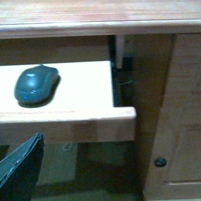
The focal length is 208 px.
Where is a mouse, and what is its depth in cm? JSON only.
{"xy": [37, 84], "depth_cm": 29.7}
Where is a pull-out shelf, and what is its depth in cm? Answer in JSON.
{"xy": [78, 118], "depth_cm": 25.5}
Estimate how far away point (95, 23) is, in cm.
35.5
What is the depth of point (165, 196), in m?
0.79
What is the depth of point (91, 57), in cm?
41.2
